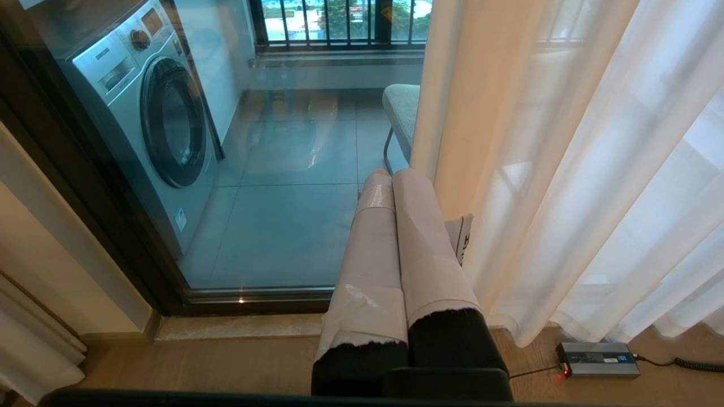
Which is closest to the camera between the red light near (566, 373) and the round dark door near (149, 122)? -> The round dark door.
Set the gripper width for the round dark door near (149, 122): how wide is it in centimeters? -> Approx. 13.9 centimeters.
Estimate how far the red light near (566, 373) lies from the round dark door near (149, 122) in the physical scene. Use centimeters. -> Approx. 139.6 centimeters.
